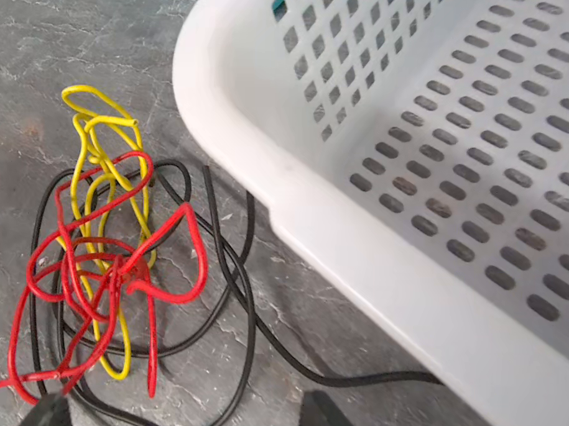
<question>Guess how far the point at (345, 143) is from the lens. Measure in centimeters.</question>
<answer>~20.9 centimetres</answer>
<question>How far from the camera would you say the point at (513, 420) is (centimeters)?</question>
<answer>~9.0 centimetres</answer>
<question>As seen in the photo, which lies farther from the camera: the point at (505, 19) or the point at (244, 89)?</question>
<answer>the point at (505, 19)</answer>
